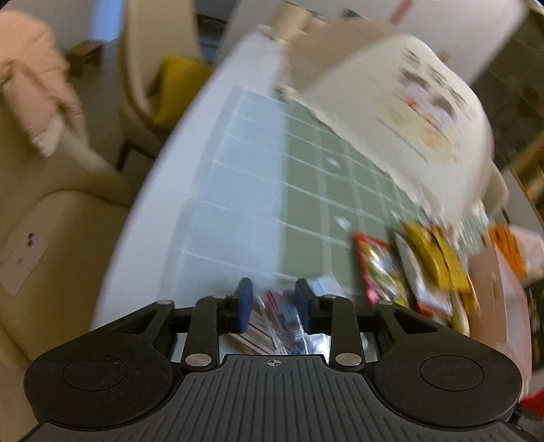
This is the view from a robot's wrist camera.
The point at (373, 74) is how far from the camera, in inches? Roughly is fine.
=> 14
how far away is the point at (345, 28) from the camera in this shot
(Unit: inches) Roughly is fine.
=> 17
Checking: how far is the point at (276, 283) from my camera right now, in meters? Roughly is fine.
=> 0.19
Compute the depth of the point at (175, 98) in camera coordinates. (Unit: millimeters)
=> 632
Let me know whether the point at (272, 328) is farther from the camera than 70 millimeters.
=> yes
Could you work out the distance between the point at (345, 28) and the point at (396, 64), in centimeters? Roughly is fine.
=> 19
